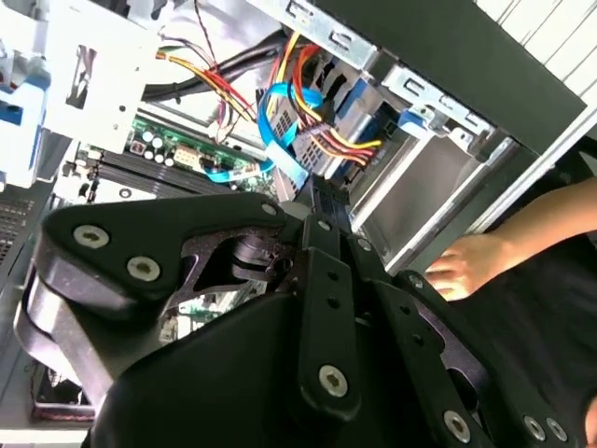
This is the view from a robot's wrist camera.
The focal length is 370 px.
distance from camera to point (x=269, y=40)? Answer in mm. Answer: Approx. 254 millimetres.
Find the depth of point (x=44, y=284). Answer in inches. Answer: Approx. 2.6 inches.
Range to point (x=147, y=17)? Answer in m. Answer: Approx. 0.236 metres.
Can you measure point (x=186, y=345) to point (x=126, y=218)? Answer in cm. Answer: Approx. 3.2 centimetres.
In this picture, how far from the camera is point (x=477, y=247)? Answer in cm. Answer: Approx. 53.5 centimetres.
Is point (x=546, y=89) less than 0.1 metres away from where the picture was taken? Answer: No.
